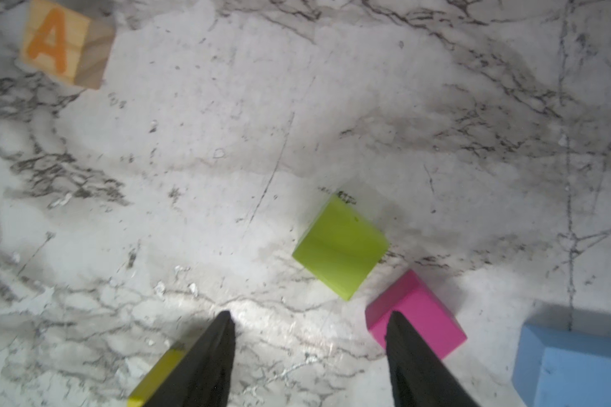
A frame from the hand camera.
The along-axis distance from the fingertips to the magenta cube seen at x=408, y=297 works out to 20 mm.
With the gripper as reference, the magenta cube seen at x=408, y=297 sits to the right.
Centering the claw on the blue slab seen at x=603, y=381 means moving it 117 mm right and 33 mm down.
